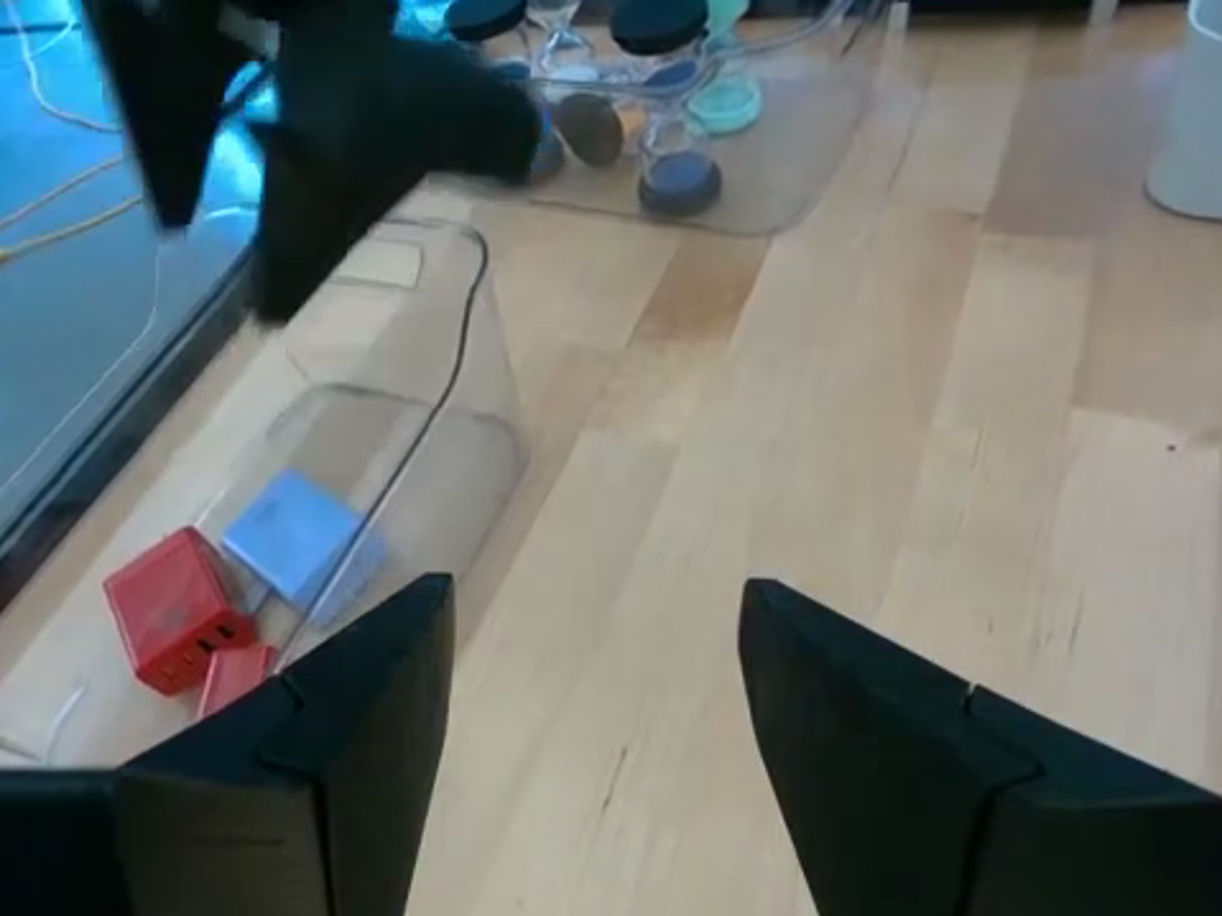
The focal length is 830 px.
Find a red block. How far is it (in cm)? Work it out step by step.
Location: (179, 621)
Opposite edges: (124, 641), (225, 587)
Span in the image = sqrt((225 - 124)^2 + (641 - 587)^2) = 115 px
True span ≈ 4.7 cm
Depth = focal length * true span / span in the image = 830 * 4.7 / 115 = 33.9 cm
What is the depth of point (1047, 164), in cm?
41.0
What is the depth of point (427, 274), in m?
0.488
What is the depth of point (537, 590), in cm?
33.8
